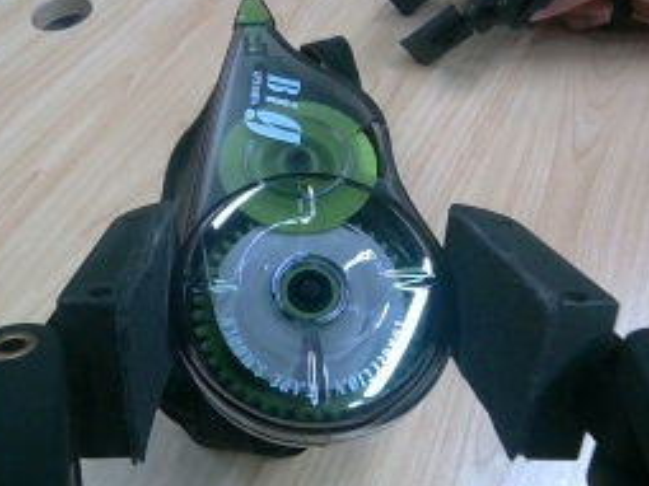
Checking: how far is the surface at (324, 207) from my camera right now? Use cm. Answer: 10
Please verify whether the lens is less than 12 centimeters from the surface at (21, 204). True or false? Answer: false
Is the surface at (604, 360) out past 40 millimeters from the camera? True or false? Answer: true
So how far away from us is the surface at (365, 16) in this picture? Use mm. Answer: 410
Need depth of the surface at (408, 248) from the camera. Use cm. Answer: 10
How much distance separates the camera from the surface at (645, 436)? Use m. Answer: 0.07
